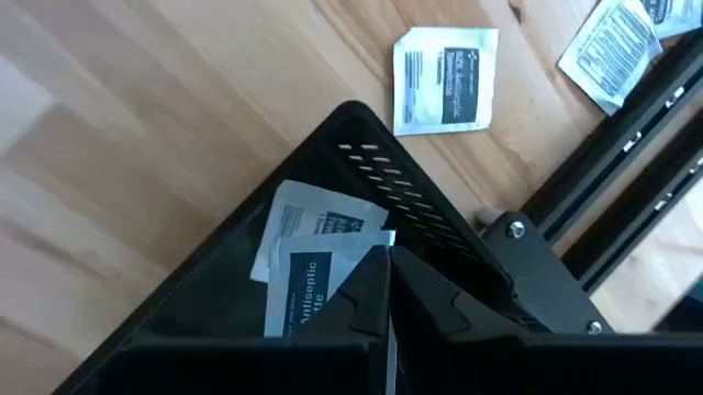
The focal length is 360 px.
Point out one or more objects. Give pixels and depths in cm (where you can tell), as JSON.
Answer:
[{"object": "white antiseptic packet", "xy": [311, 295]}, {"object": "black basket", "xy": [363, 143], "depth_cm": 13.6}]

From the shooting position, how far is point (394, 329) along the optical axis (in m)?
0.091

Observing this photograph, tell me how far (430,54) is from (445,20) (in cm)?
1.7

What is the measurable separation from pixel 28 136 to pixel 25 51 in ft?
0.099

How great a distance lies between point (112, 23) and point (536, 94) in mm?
200

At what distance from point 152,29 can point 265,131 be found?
55mm

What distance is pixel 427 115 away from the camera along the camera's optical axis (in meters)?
0.179

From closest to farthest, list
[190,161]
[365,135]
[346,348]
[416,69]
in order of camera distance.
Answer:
[346,348], [365,135], [190,161], [416,69]

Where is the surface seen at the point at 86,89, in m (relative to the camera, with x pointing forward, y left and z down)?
(0.132, 0.101, -0.041)

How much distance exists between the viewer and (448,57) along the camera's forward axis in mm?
175

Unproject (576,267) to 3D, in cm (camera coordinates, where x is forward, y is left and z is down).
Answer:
(22.1, -13.8, 4.3)

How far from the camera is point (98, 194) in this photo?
0.142 meters

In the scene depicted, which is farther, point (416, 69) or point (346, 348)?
point (416, 69)

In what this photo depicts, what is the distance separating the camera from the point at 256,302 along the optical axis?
0.174m

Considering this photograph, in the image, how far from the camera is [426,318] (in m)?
0.066

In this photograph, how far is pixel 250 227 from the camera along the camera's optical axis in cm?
16.3

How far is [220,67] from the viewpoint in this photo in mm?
142

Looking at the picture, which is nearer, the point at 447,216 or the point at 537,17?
the point at 447,216
